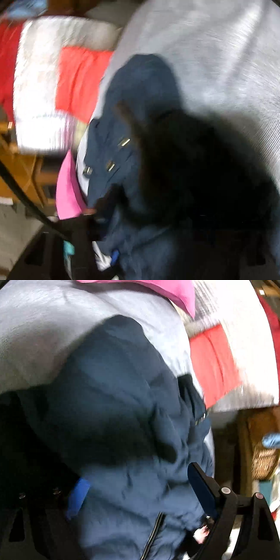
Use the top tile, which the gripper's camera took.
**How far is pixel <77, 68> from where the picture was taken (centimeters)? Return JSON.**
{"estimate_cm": 52.1}

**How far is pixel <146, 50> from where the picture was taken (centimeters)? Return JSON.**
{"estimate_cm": 17.8}

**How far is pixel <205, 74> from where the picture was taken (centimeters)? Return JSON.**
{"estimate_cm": 9.3}

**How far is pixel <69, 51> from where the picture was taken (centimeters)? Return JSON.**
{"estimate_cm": 49.3}

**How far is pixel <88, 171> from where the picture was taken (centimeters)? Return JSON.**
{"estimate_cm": 29.3}

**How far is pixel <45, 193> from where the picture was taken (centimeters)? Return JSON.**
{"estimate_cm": 81.4}

